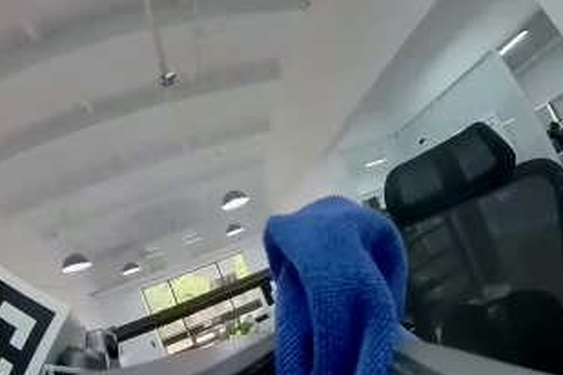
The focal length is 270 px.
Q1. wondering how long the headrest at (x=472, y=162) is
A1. Approx. 13.6 in

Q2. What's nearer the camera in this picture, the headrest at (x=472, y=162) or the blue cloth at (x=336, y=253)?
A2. The blue cloth

